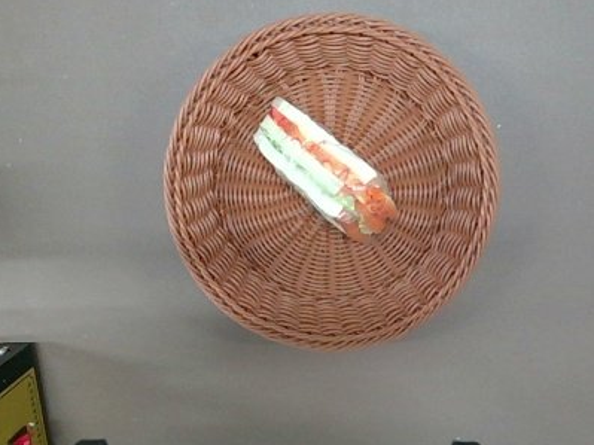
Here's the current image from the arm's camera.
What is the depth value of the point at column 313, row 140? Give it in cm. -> ~47.6 cm
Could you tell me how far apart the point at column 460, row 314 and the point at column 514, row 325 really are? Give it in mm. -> ~56 mm
